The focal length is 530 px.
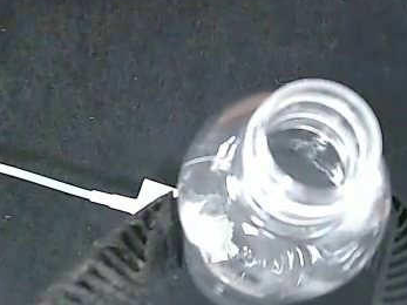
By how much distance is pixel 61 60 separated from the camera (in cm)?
21.7

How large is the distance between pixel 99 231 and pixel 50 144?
0.039m

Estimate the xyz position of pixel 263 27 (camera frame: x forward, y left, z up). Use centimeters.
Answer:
(22.1, -2.5, 5.2)

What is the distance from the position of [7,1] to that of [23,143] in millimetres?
56

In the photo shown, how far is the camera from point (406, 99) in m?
0.227

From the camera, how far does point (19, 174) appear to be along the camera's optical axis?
0.707 feet

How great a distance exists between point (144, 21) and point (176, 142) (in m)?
0.051

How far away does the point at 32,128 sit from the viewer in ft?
0.713

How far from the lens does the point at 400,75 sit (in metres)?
0.226

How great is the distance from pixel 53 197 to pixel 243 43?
0.324ft

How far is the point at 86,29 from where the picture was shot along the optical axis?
0.713ft

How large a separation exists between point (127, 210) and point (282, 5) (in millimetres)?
107

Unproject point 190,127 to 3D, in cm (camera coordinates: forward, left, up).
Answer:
(22.1, 0.5, 1.0)

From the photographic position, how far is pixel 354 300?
22.7cm

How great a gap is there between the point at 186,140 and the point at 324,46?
7.1cm

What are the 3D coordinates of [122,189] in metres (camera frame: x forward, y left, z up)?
(0.220, 0.032, -0.015)

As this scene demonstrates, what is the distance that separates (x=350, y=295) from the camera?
0.227 meters

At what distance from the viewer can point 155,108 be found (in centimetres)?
22.0
